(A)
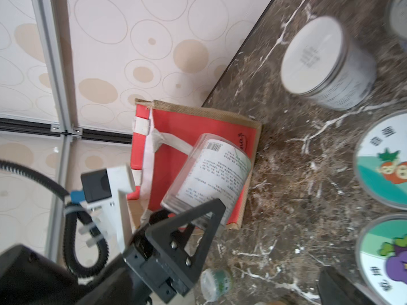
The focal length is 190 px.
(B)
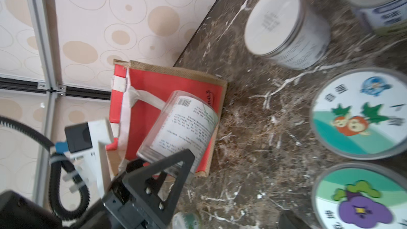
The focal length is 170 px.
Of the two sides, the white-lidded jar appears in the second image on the right.
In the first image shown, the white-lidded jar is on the right.
